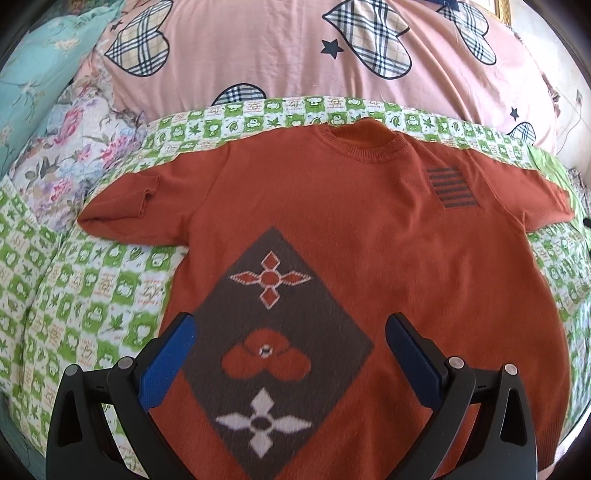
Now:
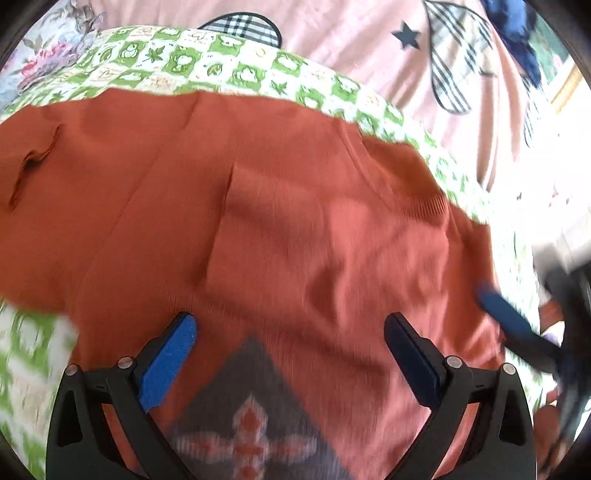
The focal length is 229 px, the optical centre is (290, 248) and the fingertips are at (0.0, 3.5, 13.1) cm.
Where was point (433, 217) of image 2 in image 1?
[396, 153]
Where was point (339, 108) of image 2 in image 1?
[315, 117]
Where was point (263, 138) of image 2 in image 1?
[269, 152]
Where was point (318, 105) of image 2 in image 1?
[301, 122]
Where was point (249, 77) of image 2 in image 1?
[254, 124]
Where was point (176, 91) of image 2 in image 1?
[216, 146]
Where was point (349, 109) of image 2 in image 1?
[322, 115]
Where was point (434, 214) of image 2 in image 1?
[396, 151]
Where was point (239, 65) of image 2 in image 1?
[245, 119]
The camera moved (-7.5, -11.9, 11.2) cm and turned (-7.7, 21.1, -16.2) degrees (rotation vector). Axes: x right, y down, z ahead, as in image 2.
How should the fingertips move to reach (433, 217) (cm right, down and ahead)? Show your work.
In image 1: (396, 153)
Lens distortion: significant, but it mostly cancels in the depth
Corrected for the turn = (396, 153) rotated by (7.7, -21.1, 16.2) degrees = (333, 149)
Shift in x = 333 - 433 = -100 px
Pixels from centre = 333 - 290 = 43 px
Depth = (focal length * move right - pixels from centre * move ahead) / shift = (229 * (-7.5) - 43 * 11.2) / (-100) = (-1717.5 - 481.6) / (-100) = -2199.1 / (-100) = 22.0 cm
Right of the camera: about 16.2 cm
Down from the camera: about -3.5 cm
From the fingertips = (right, down, depth) - fingertips = (16.2, -3.5, 22.0) - (0.0, 3.5, 13.1) = (16.2, -7.0, 8.9) cm
Between the fingers? no
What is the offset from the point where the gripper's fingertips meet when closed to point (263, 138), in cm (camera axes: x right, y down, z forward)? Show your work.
In image 1: (269, 152)
Lens distortion: small
Corrected for the turn = (269, 152) rotated by (7.7, -21.1, 16.2) degrees = (212, 87)
Shift in x = 212 - 263 = -51 px
Pixels from centre = 212 - 290 = -78 px
Depth = (focal length * move right - pixels from centre * move ahead) / shift = (229 * (-7.5) - (-78) * 11.2) / (-51) = (-1717.5 - (-873.6)) / (-51) = -843.9 / (-51) = 16.5 cm
Right of the camera: about -2.1 cm
Down from the camera: about -8.6 cm
From the fingertips = (right, down, depth) - fingertips = (-2.1, -8.6, 16.5) - (0.0, 3.5, 13.1) = (-2.1, -12.1, 3.4) cm
Between the fingers? no
